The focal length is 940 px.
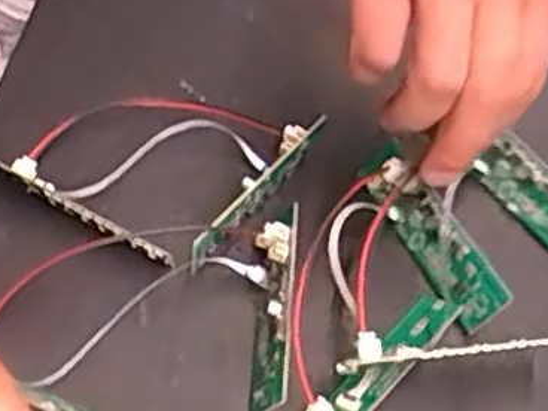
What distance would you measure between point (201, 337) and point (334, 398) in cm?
5.4

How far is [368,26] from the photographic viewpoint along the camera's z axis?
1.064 ft

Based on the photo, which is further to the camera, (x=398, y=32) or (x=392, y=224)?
(x=392, y=224)

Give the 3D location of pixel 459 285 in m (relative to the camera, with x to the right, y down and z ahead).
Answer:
(0.069, 0.030, 0.357)

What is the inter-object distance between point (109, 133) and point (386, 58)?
12.2 cm

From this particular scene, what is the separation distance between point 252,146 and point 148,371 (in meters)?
0.104

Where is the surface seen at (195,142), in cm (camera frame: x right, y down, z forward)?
(-3.2, -2.6, 38.7)

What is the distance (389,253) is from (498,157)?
0.187 ft

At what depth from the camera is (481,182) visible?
1.284 ft

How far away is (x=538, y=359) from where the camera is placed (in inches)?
13.85

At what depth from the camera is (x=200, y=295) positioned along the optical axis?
0.354 meters

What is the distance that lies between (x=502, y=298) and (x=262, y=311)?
8.7cm

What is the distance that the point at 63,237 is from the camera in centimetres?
36.0

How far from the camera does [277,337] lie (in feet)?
1.085

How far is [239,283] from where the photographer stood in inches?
14.01

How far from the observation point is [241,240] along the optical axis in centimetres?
35.4

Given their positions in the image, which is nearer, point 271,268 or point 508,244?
point 271,268

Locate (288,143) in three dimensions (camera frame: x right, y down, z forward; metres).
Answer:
(0.005, -0.024, 0.375)

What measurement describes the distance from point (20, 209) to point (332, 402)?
14.2 centimetres

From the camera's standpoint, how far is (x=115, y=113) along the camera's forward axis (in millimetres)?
387

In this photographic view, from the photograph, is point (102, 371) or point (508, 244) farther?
point (508, 244)
